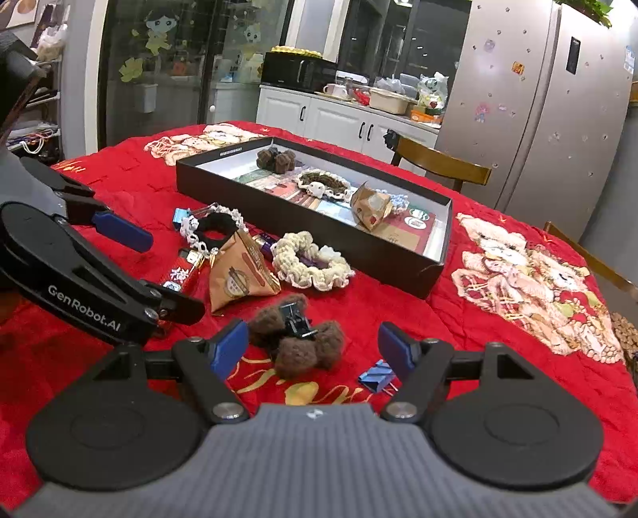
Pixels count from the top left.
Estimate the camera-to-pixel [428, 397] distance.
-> 0.06 m
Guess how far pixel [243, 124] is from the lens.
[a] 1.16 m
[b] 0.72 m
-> [b] 0.72 m
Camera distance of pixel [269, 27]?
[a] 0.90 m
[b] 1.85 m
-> [b] 1.85 m
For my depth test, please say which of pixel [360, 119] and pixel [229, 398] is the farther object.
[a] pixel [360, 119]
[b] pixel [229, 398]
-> [a] pixel [360, 119]
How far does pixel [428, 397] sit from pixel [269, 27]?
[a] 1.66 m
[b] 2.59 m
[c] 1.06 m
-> [b] 2.59 m
